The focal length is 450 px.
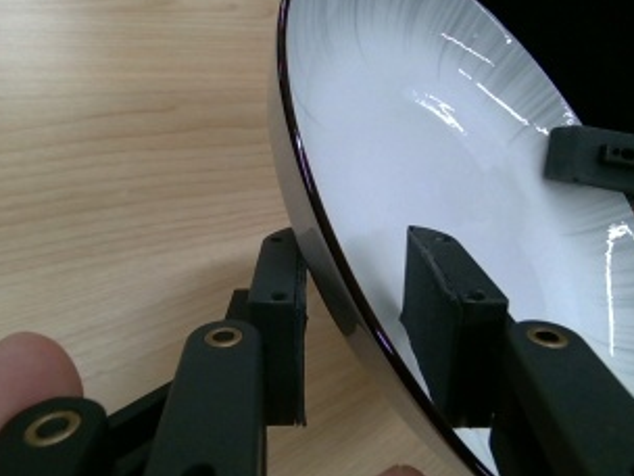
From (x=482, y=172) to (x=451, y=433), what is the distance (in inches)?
5.63

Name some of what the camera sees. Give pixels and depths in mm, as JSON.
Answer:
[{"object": "plate", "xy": [459, 159], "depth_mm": 190}]

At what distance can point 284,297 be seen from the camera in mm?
79

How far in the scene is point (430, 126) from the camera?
7.36 inches

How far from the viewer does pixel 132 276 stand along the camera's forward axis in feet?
0.586

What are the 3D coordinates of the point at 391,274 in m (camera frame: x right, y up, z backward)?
(0.023, -0.011, -0.140)

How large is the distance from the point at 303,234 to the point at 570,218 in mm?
160

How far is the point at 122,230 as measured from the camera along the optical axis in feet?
0.614

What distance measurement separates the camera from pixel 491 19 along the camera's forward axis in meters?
0.201

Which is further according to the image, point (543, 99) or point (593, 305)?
point (543, 99)

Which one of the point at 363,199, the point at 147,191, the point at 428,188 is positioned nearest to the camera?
the point at 363,199

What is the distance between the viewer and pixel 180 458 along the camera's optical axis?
4.9cm

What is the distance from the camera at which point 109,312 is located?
0.167 m

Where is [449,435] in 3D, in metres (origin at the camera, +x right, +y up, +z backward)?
(0.022, -0.033, -0.075)

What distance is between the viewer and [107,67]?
23.3cm

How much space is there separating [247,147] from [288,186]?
16.4 centimetres

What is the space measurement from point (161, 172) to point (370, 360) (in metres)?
0.160

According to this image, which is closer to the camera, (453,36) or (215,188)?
(453,36)
